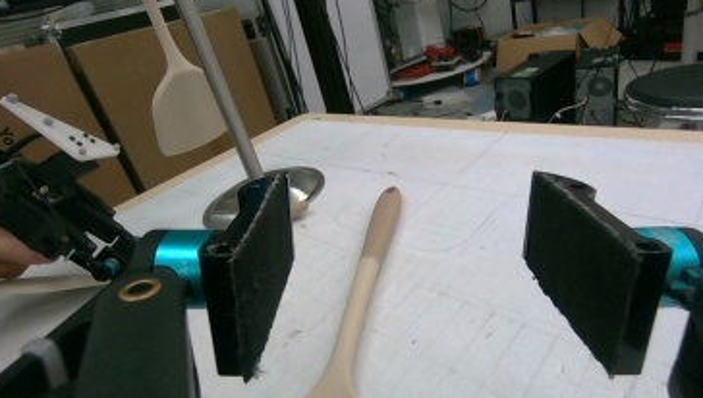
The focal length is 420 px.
Need to know the nearer one: the spot at pixel (651, 375) or the spot at pixel (433, 56).
the spot at pixel (651, 375)
Of the two, the spot at pixel (408, 62) and the spot at pixel (87, 265), which is closest to the camera?
the spot at pixel (87, 265)
what depth is the spot at pixel (481, 64) at
Round it.
306 centimetres
